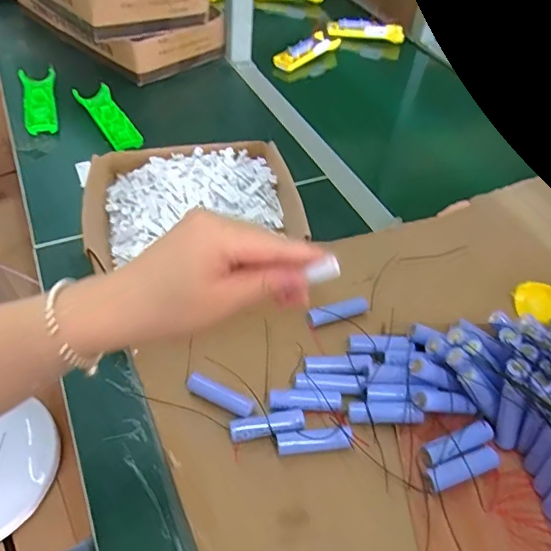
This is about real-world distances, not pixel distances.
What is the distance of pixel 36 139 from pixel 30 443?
64.1cm

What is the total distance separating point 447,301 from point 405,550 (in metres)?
0.284

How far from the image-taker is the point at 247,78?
0.976 meters

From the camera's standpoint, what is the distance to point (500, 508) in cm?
40.5

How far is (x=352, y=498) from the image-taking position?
39.8 centimetres

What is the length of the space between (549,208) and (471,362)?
38.1 cm

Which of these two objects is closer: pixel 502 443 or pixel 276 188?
pixel 502 443

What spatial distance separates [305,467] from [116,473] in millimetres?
161

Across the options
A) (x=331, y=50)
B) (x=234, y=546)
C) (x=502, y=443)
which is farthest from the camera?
(x=331, y=50)

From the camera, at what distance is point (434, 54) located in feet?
3.686

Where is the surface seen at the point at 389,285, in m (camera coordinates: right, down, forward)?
(0.131, 0.011, 0.576)

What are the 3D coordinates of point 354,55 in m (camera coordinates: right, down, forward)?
(0.173, -0.481, 1.092)

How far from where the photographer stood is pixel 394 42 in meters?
1.075

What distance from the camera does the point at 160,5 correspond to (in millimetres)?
785

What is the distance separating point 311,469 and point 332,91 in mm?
948

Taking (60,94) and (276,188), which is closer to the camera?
(276,188)

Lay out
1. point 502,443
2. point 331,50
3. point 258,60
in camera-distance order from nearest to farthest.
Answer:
1. point 502,443
2. point 331,50
3. point 258,60

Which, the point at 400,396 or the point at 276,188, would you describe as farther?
the point at 276,188

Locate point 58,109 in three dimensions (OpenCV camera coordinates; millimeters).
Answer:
(-334, -256, 768)

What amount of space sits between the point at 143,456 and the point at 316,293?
9.84 inches

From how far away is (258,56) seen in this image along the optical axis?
1265mm

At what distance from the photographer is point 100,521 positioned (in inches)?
16.05

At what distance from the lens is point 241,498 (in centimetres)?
41.1
